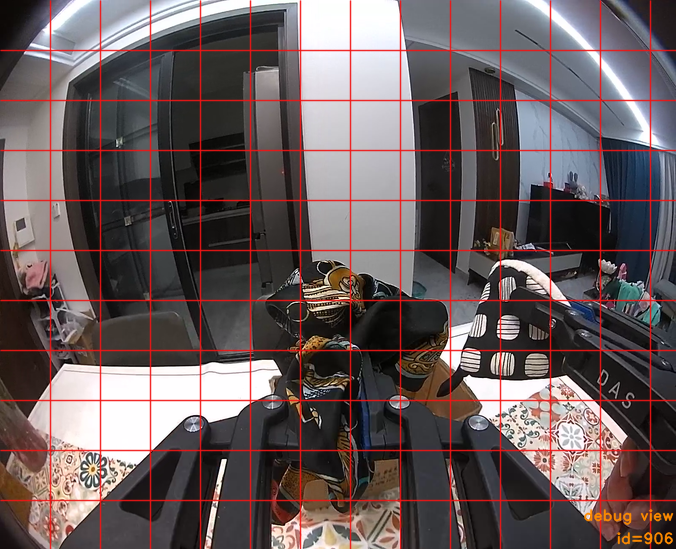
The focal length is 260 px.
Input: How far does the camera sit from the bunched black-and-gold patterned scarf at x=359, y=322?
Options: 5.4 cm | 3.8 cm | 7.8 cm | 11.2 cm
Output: 11.2 cm
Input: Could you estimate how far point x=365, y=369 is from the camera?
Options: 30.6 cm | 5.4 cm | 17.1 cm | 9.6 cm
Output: 9.6 cm
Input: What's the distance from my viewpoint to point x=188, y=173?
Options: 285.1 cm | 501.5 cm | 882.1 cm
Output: 285.1 cm
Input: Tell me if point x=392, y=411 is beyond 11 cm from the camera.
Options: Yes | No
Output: No
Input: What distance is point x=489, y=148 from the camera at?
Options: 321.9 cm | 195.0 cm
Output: 195.0 cm
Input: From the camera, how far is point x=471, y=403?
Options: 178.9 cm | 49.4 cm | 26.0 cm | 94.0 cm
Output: 26.0 cm
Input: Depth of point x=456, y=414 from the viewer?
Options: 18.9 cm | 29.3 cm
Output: 29.3 cm
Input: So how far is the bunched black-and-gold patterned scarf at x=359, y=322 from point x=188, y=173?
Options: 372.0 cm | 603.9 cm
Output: 372.0 cm
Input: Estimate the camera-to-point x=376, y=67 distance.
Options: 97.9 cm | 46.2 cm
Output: 97.9 cm
